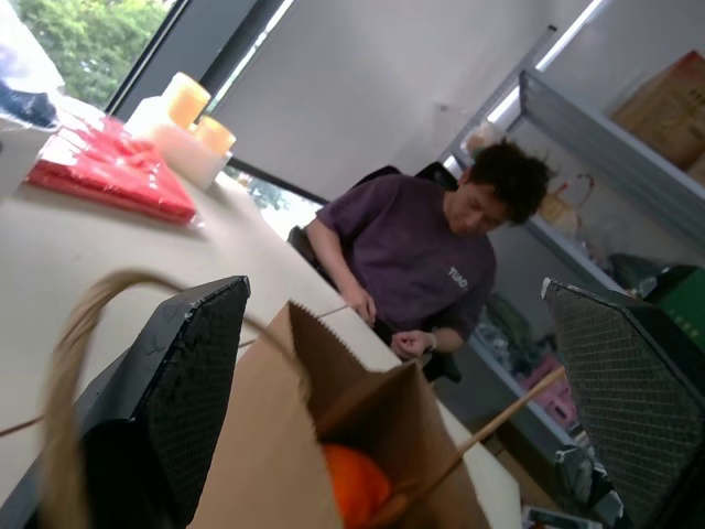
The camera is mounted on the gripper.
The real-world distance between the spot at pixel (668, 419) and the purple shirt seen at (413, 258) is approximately 106.8cm.
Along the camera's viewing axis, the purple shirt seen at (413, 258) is 112.5cm out.
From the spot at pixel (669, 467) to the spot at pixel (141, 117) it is 71.6cm.
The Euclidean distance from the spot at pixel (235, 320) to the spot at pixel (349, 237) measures 107.8cm.
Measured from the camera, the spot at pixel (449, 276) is 113.4cm away.
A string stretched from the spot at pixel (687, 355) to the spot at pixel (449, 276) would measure 108.9cm.
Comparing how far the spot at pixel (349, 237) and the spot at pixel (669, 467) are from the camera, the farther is the spot at pixel (349, 237).
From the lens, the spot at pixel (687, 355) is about 6.4cm away.
